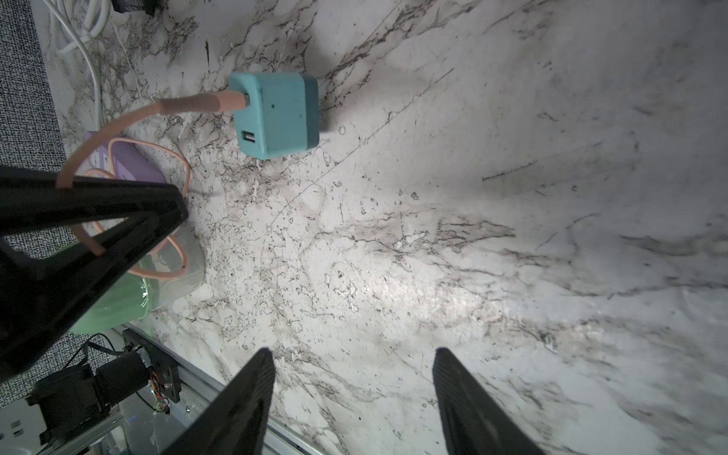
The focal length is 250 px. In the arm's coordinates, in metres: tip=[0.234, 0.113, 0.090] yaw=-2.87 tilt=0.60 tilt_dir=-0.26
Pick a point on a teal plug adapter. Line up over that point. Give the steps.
Teal plug adapter: at (276, 125)
Going straight down, the gripper lands at: (422, 285)
Offset right in the picture ~ -0.074 m
Offset up in the picture ~ 0.091 m
Picture right, in the arm's axes = (cos(yaw), sin(yaw)) = (cos(-2.87), sin(-2.87)) = (-0.963, -0.268)
Picture up, in the arm's axes = (-sin(yaw), cos(yaw)) = (0.268, -0.963)
Move = offset right * picture right + offset up * picture up = -0.074 * (-0.963, -0.268) + 0.091 * (0.268, -0.963) = (0.096, -0.068) m
New position = tip + move = (0.234, 0.113) + (0.096, -0.068) = (0.330, 0.045) m
Distance to move = sqrt(0.096**2 + (-0.068)**2) = 0.118 m
Lined up to begin with (within 0.02 m)? 0.118 >= 0.02, so no
